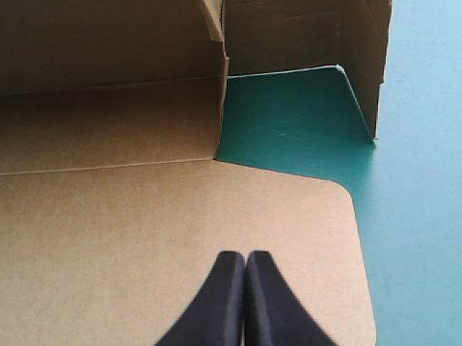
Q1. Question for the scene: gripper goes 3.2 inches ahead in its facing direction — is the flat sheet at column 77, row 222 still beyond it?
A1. yes

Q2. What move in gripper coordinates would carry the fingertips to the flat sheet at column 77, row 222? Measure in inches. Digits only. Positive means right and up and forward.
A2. [-4.5, -3.4, 7.7]

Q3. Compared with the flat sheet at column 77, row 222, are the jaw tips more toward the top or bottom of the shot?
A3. bottom

